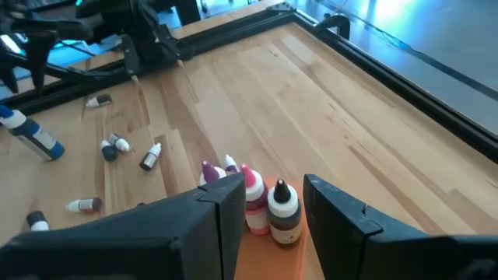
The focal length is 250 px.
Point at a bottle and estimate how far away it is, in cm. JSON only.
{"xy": [23, 127], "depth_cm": 38.9}
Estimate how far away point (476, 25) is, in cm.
208.0
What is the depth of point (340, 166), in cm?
35.2
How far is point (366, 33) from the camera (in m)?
2.24
